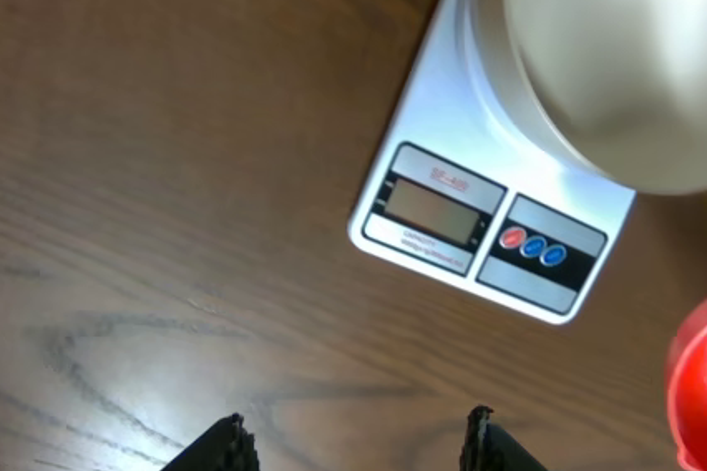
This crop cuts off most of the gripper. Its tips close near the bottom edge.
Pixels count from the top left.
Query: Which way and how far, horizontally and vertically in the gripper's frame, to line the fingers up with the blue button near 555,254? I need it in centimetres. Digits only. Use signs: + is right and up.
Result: +11.2, -6.1
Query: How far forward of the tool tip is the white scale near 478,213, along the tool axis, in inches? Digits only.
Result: 8.3
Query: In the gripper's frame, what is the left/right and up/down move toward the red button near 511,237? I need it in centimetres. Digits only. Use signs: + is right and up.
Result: +8.5, -4.9
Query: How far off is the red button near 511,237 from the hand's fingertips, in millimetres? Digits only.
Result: 233
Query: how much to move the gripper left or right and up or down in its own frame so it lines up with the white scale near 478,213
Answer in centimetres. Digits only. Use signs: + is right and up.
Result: +6.4, -3.4
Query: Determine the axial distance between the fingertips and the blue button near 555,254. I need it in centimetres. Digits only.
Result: 21.4
